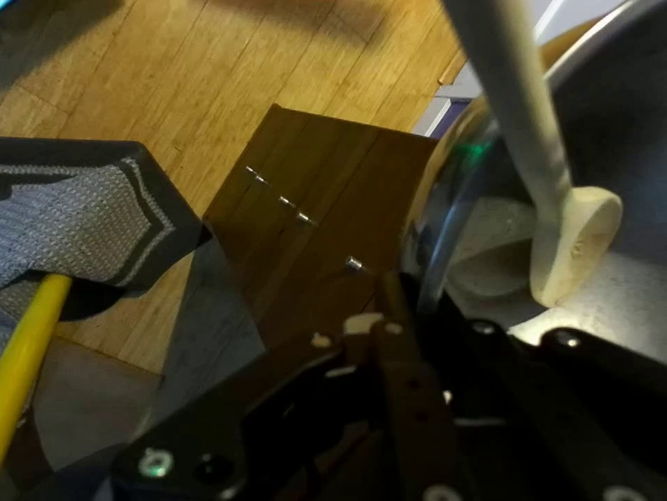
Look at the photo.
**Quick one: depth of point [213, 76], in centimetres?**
The range from the camera to point [213, 76] is 143.9 cm.

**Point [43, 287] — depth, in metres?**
From the lens, point [43, 287] is about 1.119 m away.

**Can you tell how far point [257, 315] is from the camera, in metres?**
In camera coordinates, point [257, 315] has a depth of 0.815 m.

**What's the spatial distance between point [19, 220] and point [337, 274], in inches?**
Between point [19, 220] and point [337, 274], the distance is 37.3 in.

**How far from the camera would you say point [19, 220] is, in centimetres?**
Point [19, 220] lies at roughly 120.7 cm from the camera.

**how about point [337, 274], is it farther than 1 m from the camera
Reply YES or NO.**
NO

